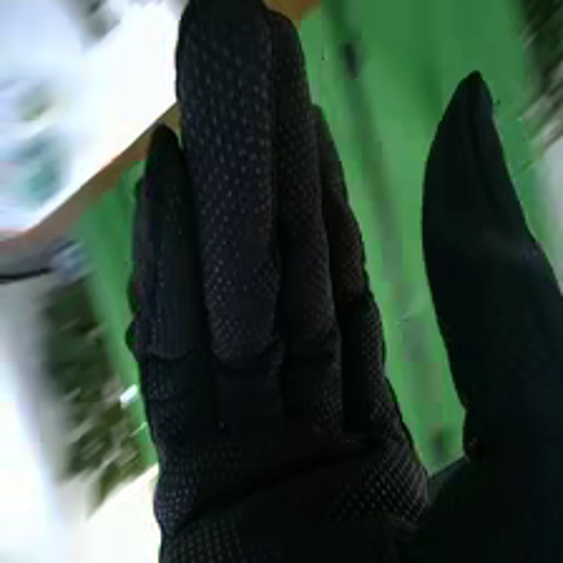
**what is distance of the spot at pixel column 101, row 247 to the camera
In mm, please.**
1348

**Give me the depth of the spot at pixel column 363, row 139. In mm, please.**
1185

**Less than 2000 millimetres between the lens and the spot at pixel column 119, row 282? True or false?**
True.

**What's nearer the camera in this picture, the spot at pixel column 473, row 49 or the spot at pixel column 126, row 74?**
spot at pixel column 126, row 74

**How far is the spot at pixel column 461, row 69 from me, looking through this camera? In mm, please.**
1172

